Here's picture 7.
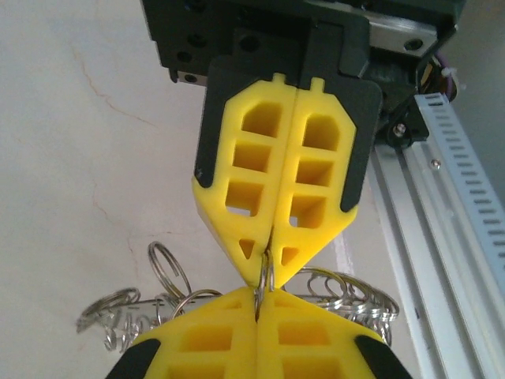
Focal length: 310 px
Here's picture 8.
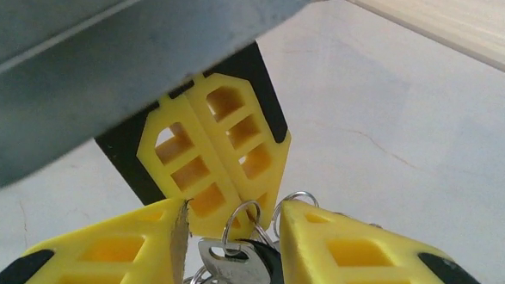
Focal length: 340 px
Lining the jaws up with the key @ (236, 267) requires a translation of 0 cm right and 3 cm down.
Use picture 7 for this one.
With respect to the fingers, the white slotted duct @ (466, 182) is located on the right.
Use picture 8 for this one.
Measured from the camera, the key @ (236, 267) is 12 cm away.
